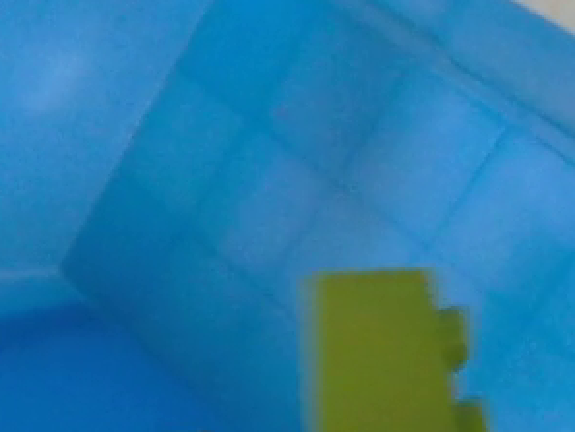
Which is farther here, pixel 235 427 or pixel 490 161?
pixel 235 427

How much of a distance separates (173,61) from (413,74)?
7.9 centimetres

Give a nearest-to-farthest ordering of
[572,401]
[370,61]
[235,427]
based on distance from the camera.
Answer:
[572,401], [370,61], [235,427]

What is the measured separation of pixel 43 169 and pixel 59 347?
0.175ft

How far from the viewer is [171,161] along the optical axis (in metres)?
0.249

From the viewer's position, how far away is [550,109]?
9.4 cm

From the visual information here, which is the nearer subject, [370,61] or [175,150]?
[370,61]

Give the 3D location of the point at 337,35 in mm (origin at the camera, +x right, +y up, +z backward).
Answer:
(15, 53, -223)

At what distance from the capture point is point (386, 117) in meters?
0.217

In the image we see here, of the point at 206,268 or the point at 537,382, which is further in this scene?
the point at 206,268

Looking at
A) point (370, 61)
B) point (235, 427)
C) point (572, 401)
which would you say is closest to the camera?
point (572, 401)

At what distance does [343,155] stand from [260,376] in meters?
0.072

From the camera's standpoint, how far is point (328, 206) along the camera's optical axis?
0.740 ft

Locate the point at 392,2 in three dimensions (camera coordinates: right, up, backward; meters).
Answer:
(0.014, 0.029, -0.104)

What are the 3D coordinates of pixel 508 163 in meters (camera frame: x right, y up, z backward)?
(0.060, 0.014, -0.201)

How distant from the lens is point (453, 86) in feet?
0.681

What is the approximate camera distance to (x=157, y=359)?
0.829 ft

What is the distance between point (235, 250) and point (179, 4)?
0.250 feet

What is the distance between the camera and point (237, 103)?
0.238 meters

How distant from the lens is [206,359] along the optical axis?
245 millimetres

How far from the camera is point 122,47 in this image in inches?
8.80

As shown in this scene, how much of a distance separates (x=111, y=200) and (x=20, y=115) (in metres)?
0.055

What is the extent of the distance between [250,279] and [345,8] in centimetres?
8.7
